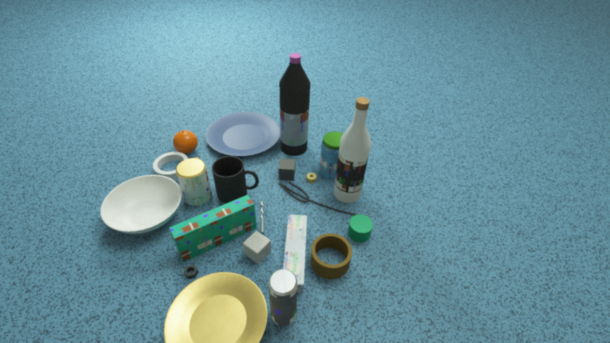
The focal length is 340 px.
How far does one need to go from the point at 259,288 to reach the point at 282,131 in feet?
1.56

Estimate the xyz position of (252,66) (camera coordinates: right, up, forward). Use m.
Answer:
(-0.234, 0.473, 1.522)

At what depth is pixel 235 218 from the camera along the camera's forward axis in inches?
31.15

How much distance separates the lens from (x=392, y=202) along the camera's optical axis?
3.096 ft

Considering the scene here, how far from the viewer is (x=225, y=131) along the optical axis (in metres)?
1.15

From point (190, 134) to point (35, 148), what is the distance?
0.49 meters

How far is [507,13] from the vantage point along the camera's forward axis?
2.19m

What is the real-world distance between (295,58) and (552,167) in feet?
2.89

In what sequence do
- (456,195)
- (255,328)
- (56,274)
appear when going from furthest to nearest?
(456,195), (56,274), (255,328)

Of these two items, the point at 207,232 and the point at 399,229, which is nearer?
the point at 207,232

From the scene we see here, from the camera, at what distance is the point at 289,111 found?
0.97m

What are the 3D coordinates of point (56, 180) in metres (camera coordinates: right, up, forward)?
(-0.704, -0.026, 0.961)

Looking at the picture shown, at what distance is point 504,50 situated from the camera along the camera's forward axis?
174.9 cm

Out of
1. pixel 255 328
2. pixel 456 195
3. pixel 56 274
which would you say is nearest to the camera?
pixel 255 328

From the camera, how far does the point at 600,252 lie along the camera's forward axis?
84.3 cm

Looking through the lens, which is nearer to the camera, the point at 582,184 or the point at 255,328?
the point at 255,328

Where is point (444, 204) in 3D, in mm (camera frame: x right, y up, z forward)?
(390, -92, 945)

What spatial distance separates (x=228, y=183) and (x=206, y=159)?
0.22 metres

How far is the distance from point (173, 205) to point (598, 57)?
2133 millimetres

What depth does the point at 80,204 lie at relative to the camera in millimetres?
900

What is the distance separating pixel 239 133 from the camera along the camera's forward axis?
3.756ft

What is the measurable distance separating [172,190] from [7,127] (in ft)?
2.32
